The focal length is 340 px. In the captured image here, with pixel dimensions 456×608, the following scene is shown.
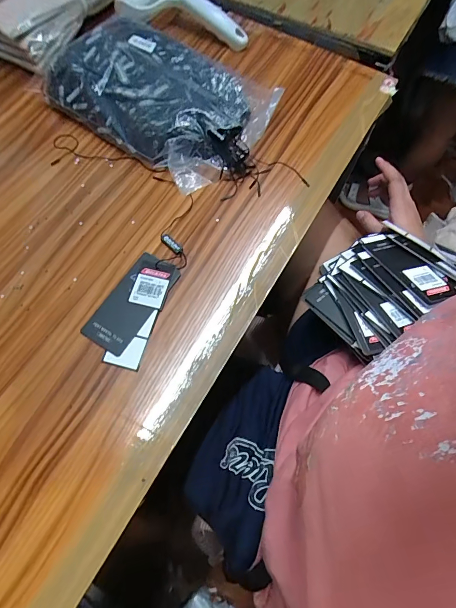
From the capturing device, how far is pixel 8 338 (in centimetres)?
33.7

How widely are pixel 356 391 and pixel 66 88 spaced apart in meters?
0.47

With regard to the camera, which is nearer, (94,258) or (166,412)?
(166,412)

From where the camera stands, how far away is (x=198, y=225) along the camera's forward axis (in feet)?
1.30

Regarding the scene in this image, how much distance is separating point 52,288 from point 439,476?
1.175ft

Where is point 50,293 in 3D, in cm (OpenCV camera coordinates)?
(-18.5, -1.1, 35.8)

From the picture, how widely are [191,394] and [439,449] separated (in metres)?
0.21

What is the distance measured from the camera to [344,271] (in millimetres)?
407

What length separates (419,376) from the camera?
216mm

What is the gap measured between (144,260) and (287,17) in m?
0.46

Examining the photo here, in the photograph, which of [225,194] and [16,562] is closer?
[16,562]

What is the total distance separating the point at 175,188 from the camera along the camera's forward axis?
412 mm

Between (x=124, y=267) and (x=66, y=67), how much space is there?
259 mm

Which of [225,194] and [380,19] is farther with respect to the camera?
[380,19]

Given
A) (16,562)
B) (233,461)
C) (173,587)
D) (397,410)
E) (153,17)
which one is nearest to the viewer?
(397,410)

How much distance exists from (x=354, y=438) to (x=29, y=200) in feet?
1.37

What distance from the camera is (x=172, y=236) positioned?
0.39m

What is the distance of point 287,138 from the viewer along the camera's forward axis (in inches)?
17.63

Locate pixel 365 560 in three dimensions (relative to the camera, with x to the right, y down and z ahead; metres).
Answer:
(0.058, 0.108, 0.145)

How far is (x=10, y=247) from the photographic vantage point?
1.245 ft

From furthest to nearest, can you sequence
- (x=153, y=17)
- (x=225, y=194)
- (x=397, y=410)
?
(x=153, y=17)
(x=225, y=194)
(x=397, y=410)

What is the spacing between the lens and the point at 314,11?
0.52 m

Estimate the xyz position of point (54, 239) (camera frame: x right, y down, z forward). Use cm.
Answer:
(-19.2, -7.1, 38.0)
